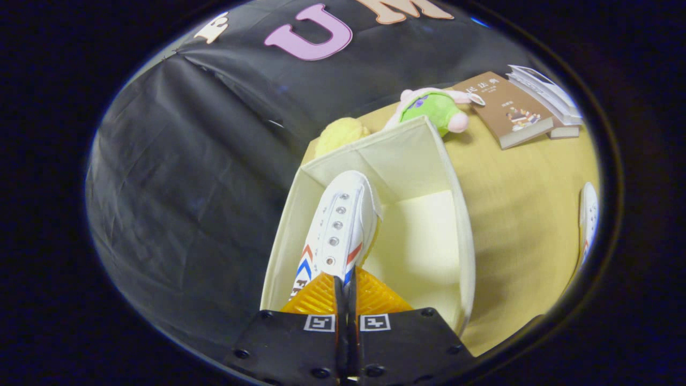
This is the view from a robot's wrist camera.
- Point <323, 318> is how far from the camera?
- Estimated at 6.5cm.
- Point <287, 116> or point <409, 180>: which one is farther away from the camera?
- Point <287, 116>, by depth.
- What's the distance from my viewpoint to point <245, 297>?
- About 49.4cm from the camera.
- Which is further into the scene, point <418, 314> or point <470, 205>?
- Point <470, 205> is more distant.
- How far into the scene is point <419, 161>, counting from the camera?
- About 20.3cm.
